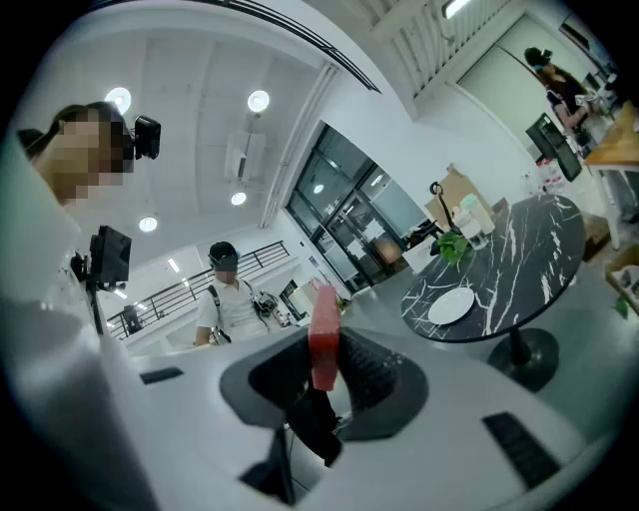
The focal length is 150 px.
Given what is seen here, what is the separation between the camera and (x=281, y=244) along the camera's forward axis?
6.048 m

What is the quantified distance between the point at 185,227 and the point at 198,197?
1354 millimetres

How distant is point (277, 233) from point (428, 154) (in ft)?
18.869

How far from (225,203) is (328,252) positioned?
4.337 m

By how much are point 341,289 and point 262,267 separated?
9.453 ft

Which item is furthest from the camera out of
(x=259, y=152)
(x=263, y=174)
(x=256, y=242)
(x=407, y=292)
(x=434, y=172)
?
(x=256, y=242)

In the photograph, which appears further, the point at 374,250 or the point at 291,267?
the point at 291,267

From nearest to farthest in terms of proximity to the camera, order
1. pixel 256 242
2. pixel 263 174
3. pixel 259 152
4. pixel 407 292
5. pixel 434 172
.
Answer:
pixel 407 292
pixel 434 172
pixel 259 152
pixel 263 174
pixel 256 242

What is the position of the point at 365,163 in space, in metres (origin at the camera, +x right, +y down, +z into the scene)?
(1.066, -2.251, 3.330)

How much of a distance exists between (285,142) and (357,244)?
3831 mm

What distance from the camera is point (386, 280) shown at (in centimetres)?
404.0

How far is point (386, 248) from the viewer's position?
3.891m

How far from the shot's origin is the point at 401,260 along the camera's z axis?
3740 millimetres

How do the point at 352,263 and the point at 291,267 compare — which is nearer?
the point at 352,263

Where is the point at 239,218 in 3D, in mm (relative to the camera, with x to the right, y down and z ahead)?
(-3525, -1522, 5806)

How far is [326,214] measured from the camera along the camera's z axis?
461.2cm

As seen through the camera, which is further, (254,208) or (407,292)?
(254,208)

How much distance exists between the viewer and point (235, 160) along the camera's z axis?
11.120 ft

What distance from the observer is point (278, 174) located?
4.448m

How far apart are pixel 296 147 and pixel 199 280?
5.198 m

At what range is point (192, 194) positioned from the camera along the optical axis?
149.36 inches

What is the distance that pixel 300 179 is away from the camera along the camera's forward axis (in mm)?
5031

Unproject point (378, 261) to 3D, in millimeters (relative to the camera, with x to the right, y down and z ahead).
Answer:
(1611, 226, 4179)
